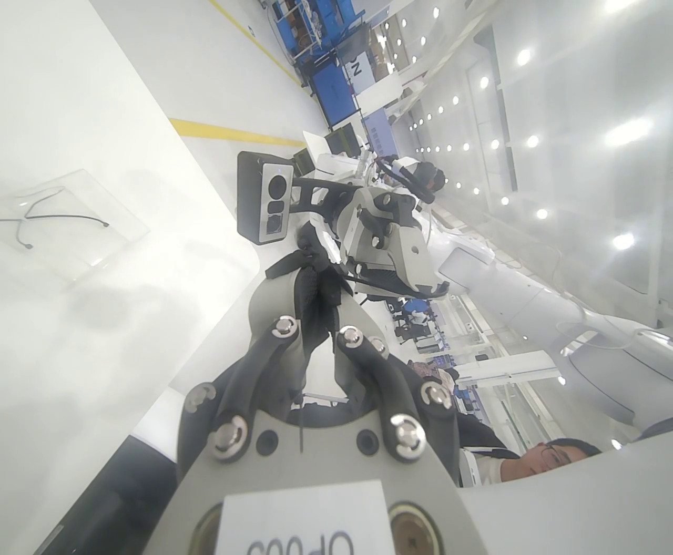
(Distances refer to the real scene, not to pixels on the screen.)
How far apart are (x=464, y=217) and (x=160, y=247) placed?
23.485 ft

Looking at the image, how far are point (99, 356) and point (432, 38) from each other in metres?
7.311

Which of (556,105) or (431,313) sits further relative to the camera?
(431,313)

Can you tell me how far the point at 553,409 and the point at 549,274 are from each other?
2550 mm

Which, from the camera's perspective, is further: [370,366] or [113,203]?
[113,203]

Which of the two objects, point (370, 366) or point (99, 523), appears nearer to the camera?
point (370, 366)

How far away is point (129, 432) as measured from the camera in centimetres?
26.6

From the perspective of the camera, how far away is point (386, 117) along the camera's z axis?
538.2 centimetres

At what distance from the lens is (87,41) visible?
1.212 ft

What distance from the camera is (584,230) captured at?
3773mm

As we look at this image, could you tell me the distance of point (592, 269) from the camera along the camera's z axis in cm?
385.1

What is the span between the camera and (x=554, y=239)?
4272 millimetres

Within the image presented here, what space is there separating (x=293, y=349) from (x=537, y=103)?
18.675 ft

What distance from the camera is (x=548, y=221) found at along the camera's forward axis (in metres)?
4.258

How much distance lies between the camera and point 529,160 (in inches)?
164.27

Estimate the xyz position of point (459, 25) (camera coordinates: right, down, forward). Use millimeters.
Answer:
(2471, -4563, 4278)

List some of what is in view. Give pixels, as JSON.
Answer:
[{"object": "clear tray", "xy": [121, 221]}]

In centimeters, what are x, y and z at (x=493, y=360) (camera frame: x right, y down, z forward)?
(324.9, 162.8, 449.4)
